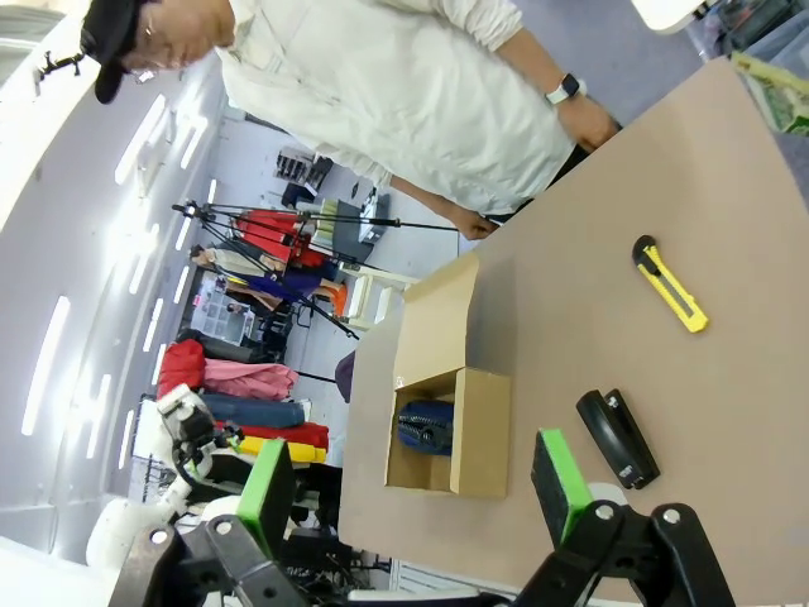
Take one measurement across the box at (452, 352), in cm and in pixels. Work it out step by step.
True size ≈ 40.4 cm
Opposite edges: (445, 492), (457, 261)
Size in the image = sqrt((457 - 445)^2 + (492 - 261)^2) = 231 px
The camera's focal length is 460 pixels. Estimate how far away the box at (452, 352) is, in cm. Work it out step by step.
Depth = focal length * true size / size in the image = 460 * 40.4 / 231 = 80.5 cm
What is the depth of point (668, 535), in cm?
8.1
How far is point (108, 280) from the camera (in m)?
4.038
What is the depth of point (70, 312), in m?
3.164
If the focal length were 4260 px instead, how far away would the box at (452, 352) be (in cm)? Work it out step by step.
Depth = focal length * true size / size in the image = 4260 * 40.4 / 231 = 745.0 cm
